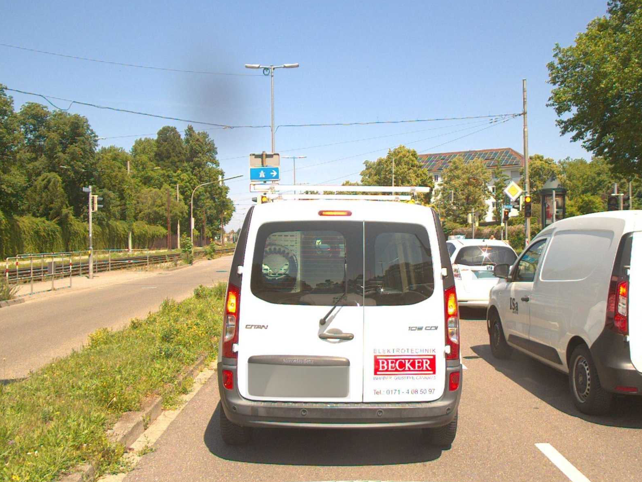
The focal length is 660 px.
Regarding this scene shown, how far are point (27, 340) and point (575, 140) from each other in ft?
137

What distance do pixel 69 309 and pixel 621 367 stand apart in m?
12.7

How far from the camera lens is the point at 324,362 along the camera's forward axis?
4388 millimetres

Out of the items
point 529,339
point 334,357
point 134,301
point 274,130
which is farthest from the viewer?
point 274,130

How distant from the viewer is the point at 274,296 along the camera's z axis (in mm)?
4428

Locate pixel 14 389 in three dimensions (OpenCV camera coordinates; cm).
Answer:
(-275, 127, 599)

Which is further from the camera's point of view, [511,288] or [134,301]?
[134,301]

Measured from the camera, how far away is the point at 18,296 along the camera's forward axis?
60.6 feet

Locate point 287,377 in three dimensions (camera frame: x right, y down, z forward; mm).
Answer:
(-215, 842, 4265)

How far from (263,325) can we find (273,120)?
24.9 m

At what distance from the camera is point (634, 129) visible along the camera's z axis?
39280 mm

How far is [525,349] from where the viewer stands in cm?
782

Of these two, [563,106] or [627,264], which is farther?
[563,106]

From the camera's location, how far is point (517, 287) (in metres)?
7.85

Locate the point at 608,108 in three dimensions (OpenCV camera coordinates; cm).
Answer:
(1896, -832, 4288)

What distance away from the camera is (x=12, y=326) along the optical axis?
1208 cm

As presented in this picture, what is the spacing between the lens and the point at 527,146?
1587 inches

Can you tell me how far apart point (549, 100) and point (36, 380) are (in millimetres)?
39222

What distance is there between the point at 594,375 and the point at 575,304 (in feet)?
2.25

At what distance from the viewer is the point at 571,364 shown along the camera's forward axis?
6323 millimetres

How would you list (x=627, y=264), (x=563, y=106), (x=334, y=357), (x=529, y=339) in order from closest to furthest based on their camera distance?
(x=334, y=357)
(x=627, y=264)
(x=529, y=339)
(x=563, y=106)

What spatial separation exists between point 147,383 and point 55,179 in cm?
5607

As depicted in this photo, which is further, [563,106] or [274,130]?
[563,106]
